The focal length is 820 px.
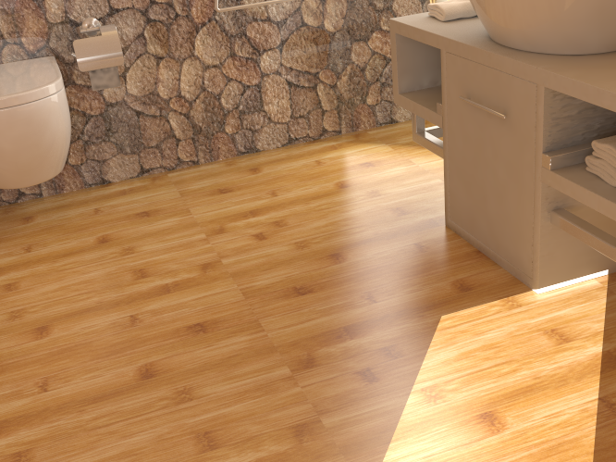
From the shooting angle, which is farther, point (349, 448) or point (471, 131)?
point (471, 131)

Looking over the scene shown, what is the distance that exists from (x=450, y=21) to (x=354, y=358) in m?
1.08

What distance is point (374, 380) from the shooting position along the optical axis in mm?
1797

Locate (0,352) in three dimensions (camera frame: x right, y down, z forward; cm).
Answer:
(-78, 31, 206)

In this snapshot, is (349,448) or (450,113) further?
(450,113)

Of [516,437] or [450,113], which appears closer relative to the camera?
[516,437]

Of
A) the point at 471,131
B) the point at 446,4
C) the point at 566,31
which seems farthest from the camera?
the point at 446,4

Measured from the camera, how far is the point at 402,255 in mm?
2329

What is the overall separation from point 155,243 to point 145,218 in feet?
0.70

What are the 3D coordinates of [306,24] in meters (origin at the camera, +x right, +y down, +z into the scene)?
(-0.01, -0.78, 3.12)

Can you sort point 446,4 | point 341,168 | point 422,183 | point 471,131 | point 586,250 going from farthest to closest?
point 341,168 > point 422,183 > point 446,4 > point 471,131 > point 586,250

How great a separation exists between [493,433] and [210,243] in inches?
47.3

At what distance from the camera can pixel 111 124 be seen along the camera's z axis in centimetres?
300

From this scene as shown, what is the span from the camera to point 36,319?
7.20 ft

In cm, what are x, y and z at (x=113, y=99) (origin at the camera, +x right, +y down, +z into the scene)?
(-70, -48, 297)

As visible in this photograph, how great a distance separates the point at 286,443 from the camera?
1.63 metres

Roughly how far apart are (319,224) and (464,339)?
79 centimetres

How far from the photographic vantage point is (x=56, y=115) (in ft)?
8.17

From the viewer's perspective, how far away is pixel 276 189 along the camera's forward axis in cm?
289

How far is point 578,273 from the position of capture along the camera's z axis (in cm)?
209

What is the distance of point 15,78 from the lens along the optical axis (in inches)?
101

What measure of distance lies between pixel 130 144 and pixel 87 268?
0.74 metres

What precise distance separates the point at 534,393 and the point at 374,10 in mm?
1913
